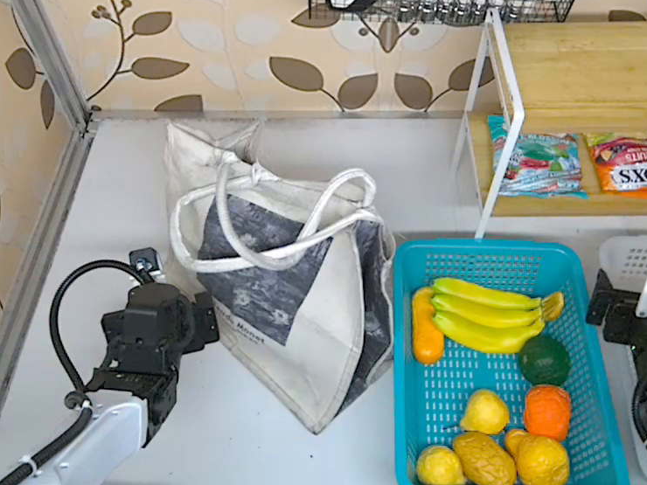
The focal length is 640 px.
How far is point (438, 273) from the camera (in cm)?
95.9
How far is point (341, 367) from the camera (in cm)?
82.0
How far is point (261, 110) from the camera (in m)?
1.273
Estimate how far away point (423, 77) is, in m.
1.205
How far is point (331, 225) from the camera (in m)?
0.777
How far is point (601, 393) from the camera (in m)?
0.791
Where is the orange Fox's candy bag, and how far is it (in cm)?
(630, 166), 91.0 cm
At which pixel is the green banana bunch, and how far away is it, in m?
(473, 315), 0.916 m
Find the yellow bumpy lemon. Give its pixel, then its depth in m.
(483, 458), 0.791 m
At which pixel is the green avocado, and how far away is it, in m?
(544, 360), 0.854 m
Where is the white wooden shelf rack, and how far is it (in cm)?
(558, 75), 81.8 cm
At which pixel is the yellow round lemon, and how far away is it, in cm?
(543, 461), 77.5 cm
